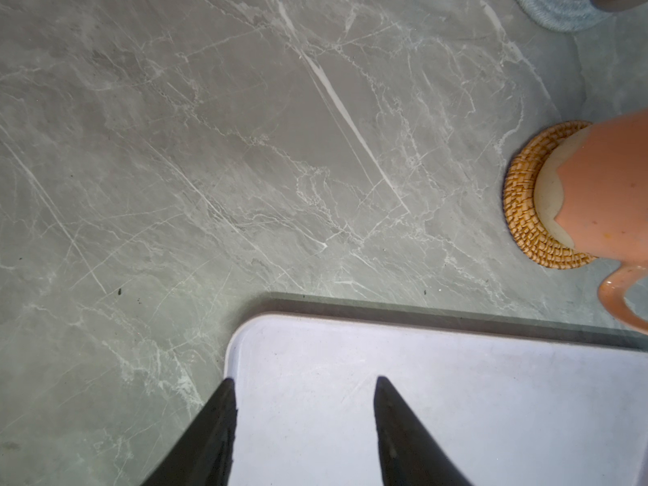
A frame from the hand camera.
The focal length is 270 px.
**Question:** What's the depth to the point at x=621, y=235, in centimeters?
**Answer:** I'd estimate 16.4 centimeters.

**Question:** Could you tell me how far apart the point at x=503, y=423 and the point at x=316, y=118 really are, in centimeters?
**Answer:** Looks like 28.4 centimeters.

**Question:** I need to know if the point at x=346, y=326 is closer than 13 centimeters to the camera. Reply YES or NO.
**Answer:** NO

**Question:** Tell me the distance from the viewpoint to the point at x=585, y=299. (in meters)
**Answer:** 0.244 meters, roughly.

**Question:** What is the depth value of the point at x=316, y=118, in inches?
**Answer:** Somewhere near 7.9 inches.

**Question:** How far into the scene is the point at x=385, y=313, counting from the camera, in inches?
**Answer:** That's 8.8 inches.

